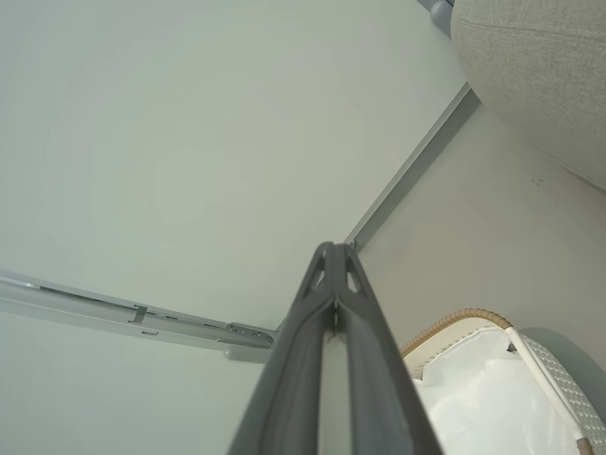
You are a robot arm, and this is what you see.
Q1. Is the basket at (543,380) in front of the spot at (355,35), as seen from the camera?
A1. Yep.

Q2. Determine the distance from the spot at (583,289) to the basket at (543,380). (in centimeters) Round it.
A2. About 22 cm.

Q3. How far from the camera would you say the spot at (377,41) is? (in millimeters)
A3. About 606 mm.

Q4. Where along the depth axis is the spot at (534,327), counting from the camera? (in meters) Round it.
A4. About 0.43 m.

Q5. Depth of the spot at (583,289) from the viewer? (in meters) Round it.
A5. About 0.40 m.

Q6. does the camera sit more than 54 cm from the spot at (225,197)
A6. Yep.

